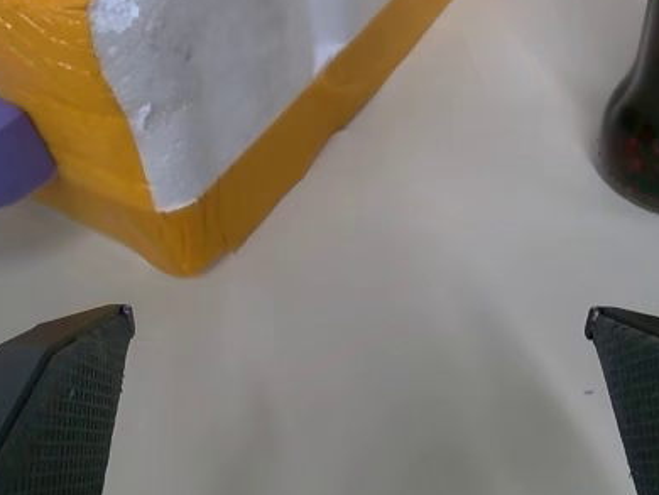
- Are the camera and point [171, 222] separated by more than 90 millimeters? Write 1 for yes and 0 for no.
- 1
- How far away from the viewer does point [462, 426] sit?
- Its depth is about 174 millimeters.
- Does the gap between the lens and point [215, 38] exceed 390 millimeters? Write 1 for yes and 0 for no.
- 0
